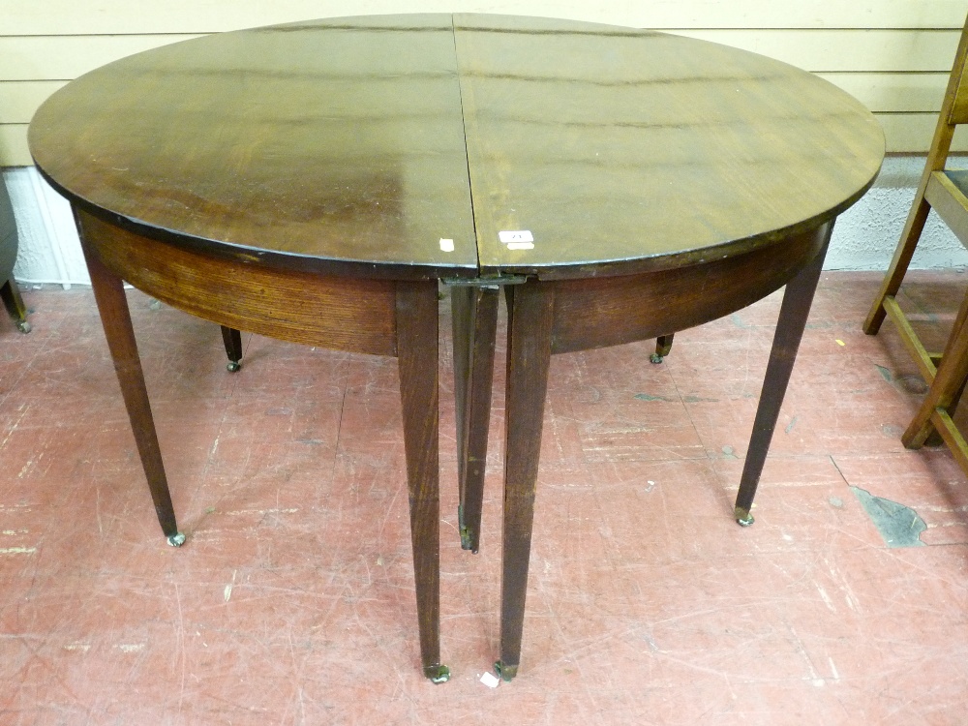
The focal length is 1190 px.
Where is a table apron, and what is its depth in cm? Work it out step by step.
Location: (253, 292)
Endpoints: (84, 243), (395, 330)
Size in the image = √((395 − 84)² + (330 − 243)²) = 323 px
Physical size ≈ 47.4 cm
Distance = focal length × physical size / size in the image = 1190 × 47.4 / 323 = 174.6 cm
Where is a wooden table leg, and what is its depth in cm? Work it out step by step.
Location: (423, 458)
Endpoints: (414, 284), (435, 681)
Size in the image = √((435 − 414)² + (681 − 284)²) = 398 px
Physical size ≈ 61.4 cm
Distance = focal length × physical size / size in the image = 1190 × 61.4 / 398 = 183.6 cm
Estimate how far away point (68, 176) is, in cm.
181.7
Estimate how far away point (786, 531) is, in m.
2.547
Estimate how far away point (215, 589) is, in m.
2.369
